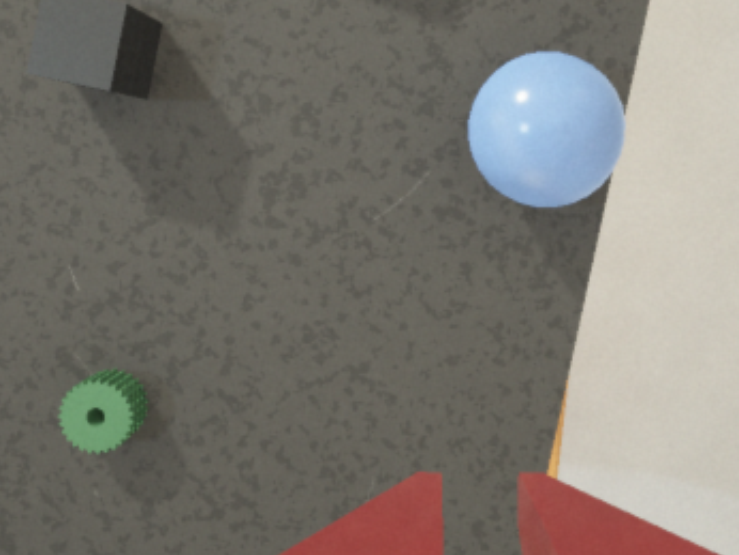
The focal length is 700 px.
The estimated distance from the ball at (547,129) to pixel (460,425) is 13.5cm.
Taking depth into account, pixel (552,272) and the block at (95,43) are 19.5cm apart.
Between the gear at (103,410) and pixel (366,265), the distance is 11.7cm.
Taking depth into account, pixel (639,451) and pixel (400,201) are 98.2cm apart.
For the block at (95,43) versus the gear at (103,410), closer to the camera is the block.
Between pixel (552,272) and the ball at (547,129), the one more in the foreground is the ball at (547,129).
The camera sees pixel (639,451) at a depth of 112.3cm.
